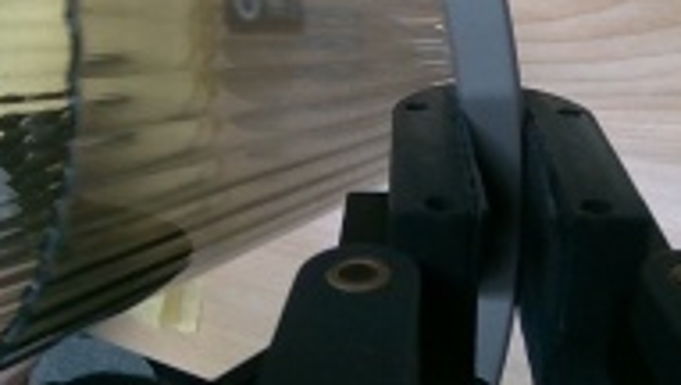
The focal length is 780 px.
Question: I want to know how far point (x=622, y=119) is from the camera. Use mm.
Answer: Roughly 349 mm from the viewpoint.

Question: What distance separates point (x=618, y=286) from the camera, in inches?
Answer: Approximately 2.9 in.

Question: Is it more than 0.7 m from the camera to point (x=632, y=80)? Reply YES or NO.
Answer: NO

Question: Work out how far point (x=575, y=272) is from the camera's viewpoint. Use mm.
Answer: Roughly 74 mm.

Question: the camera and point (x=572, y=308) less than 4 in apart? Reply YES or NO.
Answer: YES

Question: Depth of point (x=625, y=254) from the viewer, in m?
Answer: Point (x=625, y=254) sits about 0.073 m away.

